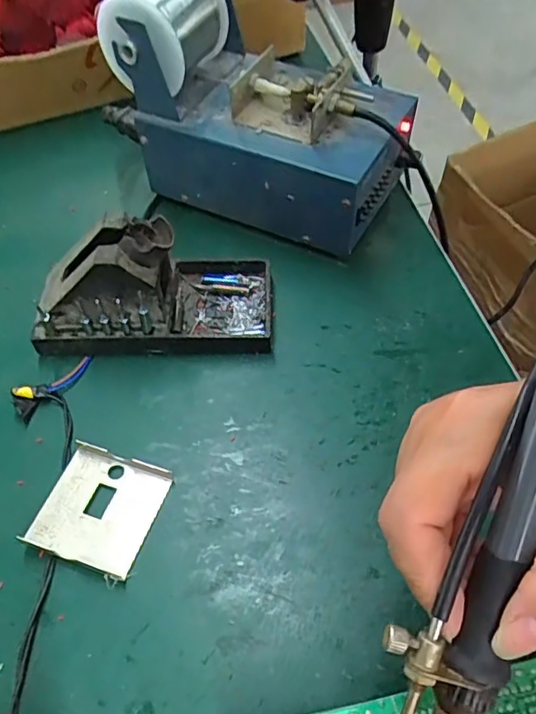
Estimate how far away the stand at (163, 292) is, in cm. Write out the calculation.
Edge pixels: (42, 288), (272, 285)
True size ≈ 15.5 cm
Apparent size = sqrt((272 - 42)^2 + (288 - 285)^2) = 230 px
Focal length ≈ 560 px
Distance = focal length * true size / apparent size = 560 * 15.5 / 230 = 37.7 cm
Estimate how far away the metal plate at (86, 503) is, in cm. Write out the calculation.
Edge pixels: (121, 457), (70, 562)
True size ≈ 6.8 cm
Apparent size = sqrt((121 - 70)^2 + (562 - 457)^2) = 117 px
Distance = focal length * true size / apparent size = 560 * 6.8 / 117 = 32.5 cm
